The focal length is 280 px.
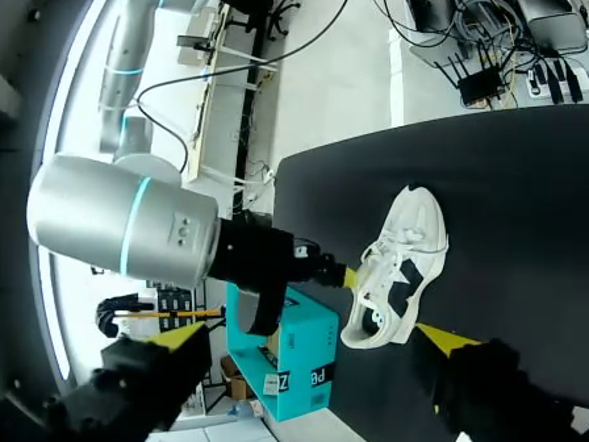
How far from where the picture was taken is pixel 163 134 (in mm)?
2930

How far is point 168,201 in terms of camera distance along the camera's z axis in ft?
0.735

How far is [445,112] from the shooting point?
1145mm

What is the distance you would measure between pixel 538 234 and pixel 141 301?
116.80 inches

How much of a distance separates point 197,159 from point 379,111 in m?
1.858

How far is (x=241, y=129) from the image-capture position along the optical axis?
11.405 ft

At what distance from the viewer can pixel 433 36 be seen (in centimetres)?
80.5

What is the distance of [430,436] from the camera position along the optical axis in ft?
1.156

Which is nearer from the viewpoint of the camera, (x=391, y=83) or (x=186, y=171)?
(x=391, y=83)

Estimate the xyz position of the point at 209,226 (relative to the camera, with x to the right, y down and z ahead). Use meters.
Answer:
(-0.074, 0.005, 0.234)

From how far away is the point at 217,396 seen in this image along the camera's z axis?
3.167 meters

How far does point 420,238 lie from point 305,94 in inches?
89.58

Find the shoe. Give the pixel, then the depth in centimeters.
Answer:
(399, 267), 40.0 centimeters

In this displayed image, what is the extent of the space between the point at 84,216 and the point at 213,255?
12.5 centimetres

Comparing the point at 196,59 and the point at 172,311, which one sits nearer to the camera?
the point at 172,311

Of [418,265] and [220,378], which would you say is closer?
[418,265]

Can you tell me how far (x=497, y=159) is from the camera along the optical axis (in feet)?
1.036

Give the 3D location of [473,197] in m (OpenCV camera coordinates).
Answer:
(0.268, -0.037, 0.353)
